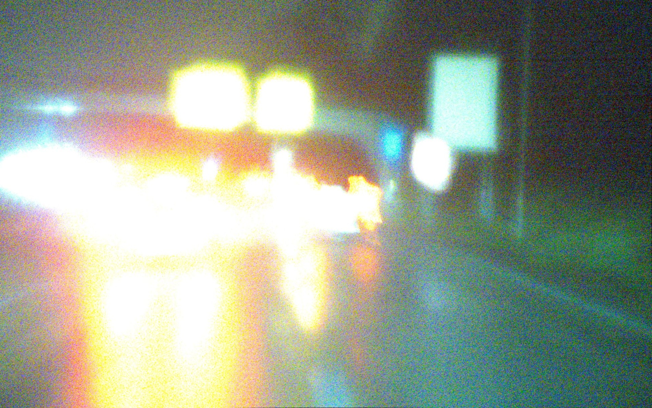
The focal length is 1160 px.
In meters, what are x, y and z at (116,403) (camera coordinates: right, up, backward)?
(-1.42, -1.38, -7.95)

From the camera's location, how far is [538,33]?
2869 centimetres

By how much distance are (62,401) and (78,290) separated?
8.04 meters

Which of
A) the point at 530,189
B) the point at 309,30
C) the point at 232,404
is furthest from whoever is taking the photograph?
the point at 309,30

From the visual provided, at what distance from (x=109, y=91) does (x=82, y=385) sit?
6835 cm

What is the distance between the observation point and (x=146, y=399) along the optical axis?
832 centimetres

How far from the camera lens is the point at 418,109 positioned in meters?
37.4

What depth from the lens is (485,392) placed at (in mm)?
8540

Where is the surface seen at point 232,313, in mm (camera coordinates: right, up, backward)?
(-1061, -1316, -13550)

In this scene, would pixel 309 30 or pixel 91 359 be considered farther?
pixel 309 30

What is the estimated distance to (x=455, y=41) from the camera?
3699 centimetres

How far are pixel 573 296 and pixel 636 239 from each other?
10.3 metres

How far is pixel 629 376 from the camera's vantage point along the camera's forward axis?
30.6 feet

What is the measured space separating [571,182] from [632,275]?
19689 mm

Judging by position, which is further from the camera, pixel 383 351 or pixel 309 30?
pixel 309 30

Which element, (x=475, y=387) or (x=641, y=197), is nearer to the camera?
(x=475, y=387)

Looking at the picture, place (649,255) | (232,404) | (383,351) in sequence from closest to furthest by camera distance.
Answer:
(232,404) < (383,351) < (649,255)

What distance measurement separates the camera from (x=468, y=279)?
37240mm

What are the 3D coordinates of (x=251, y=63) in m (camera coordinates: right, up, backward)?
(-4.87, 9.14, -78.44)

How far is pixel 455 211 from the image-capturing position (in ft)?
123

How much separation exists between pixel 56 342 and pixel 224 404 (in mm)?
3431

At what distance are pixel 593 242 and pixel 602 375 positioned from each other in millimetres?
18551

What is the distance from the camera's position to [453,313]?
3718 centimetres
